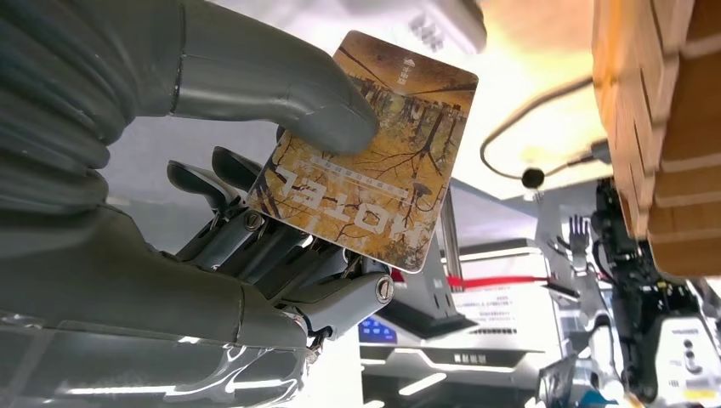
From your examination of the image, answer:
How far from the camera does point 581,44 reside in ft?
0.720

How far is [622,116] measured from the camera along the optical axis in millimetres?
164

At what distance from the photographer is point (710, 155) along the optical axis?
125mm

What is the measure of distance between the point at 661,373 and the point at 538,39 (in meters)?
1.915

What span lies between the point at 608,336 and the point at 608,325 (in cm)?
4.8

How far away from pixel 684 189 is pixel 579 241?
1901mm

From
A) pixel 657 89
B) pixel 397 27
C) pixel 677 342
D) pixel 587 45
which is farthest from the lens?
pixel 677 342

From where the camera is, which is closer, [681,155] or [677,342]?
[681,155]

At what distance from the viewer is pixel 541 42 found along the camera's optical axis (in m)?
0.217

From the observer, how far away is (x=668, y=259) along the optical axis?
7.21 inches

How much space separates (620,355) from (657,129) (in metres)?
2.000

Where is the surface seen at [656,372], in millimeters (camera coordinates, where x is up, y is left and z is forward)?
(-688, -1250, 1523)

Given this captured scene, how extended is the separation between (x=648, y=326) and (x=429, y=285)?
1080 mm

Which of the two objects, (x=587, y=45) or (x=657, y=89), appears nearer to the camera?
(x=657, y=89)

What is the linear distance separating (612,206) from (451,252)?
829 mm

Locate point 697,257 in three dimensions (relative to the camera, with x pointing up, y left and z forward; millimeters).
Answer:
(-23, -165, 177)

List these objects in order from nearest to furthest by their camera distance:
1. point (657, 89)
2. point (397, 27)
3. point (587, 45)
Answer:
point (657, 89)
point (397, 27)
point (587, 45)

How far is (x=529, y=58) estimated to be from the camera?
0.233 meters

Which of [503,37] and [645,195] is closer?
[645,195]

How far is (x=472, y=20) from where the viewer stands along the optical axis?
0.554 ft

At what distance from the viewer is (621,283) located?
5.672 ft

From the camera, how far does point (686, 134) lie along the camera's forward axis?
0.425 ft

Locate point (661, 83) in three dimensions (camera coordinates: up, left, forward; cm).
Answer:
(3.8, -9.1, 10.9)
